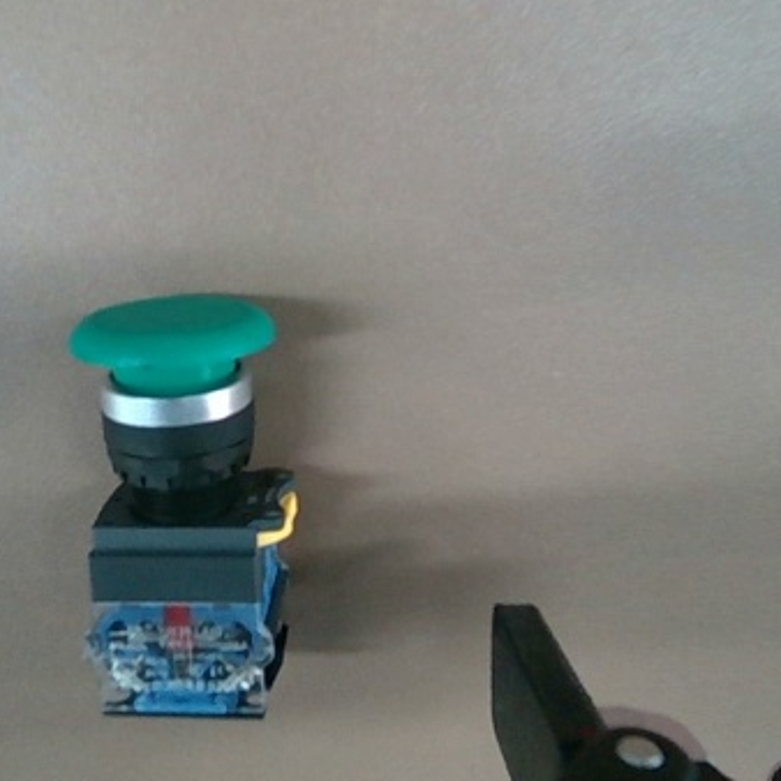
### What tool-frame translation puts the tip on the green-capped button located at <167, 347>? Measure in millimeters. Digits only. Count right and down and forward as positive.
[-12, -52, +2]

